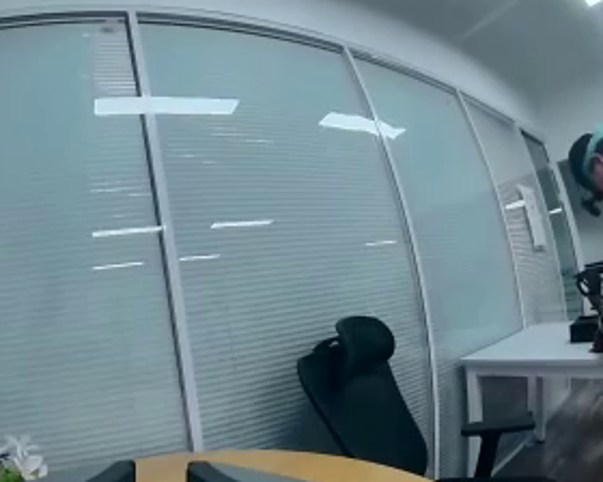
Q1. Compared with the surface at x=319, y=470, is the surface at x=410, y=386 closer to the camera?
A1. nope

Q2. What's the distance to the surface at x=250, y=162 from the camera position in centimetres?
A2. The picture puts the surface at x=250, y=162 at a depth of 116.0 centimetres.

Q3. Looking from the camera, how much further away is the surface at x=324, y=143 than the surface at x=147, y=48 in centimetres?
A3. From the viewpoint, the surface at x=324, y=143 is farther than the surface at x=147, y=48 by approximately 30.7 centimetres.

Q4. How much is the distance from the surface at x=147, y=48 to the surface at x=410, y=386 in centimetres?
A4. From the surface at x=147, y=48 to the surface at x=410, y=386 it is 166.6 centimetres.

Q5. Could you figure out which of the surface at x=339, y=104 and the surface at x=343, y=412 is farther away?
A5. Looking at the surface at x=339, y=104 and the surface at x=343, y=412, the one further back is the surface at x=339, y=104.

